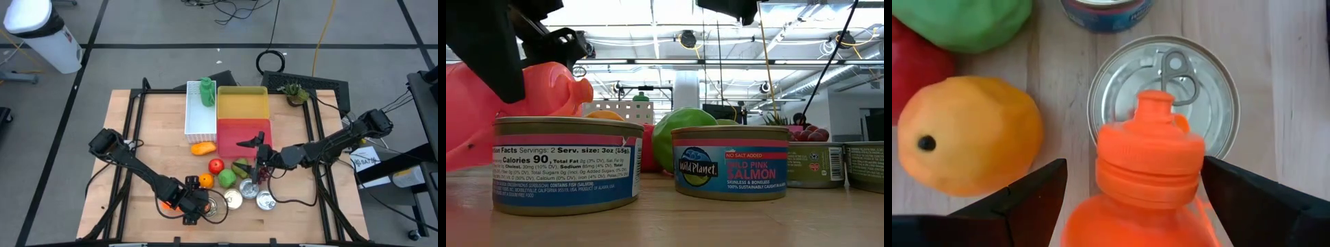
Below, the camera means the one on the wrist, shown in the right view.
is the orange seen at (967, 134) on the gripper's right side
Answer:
no
